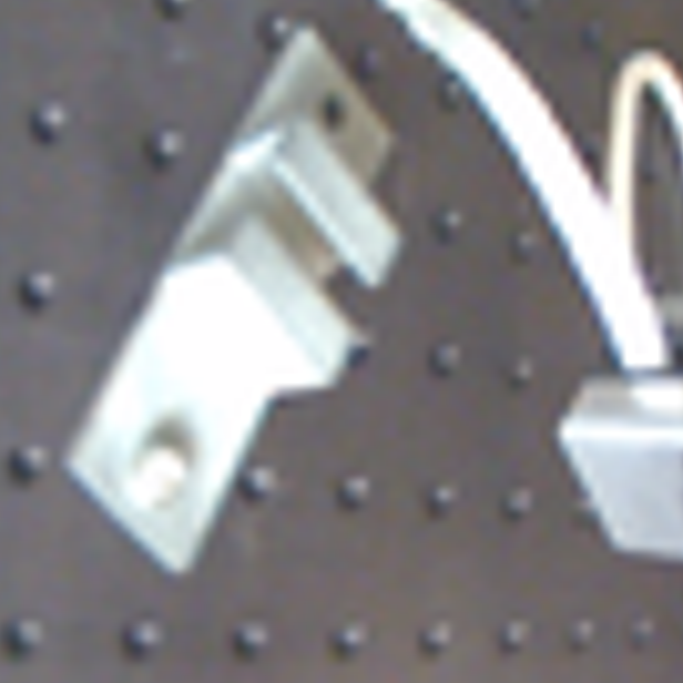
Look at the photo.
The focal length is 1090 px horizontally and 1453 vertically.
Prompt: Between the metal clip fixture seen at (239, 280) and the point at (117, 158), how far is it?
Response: Somewhere around 3.7 centimeters.

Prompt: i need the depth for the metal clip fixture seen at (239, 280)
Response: I'd estimate 19.6 centimeters.

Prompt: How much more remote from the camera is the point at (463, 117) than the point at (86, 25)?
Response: 5.2 centimeters behind.

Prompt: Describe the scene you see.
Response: A bent, light-coloured metal bracket lies at an angle on a dark surface dotted with a regular pattern of small round spots. To the right, a thick white cable runs down to a pale grey block that is partly cut off by the edge of the view, with a thinner cream-coloured wire beside it.

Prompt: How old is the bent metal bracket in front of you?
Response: I can't tell from the photo.

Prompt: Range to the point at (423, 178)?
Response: Somewhere near 25.6 centimeters.

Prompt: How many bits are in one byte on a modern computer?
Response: Eight bits.

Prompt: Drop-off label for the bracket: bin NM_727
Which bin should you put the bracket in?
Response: The bracket should go in bin NM_727.

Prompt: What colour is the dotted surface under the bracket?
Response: The surface is a dark greyish brown.

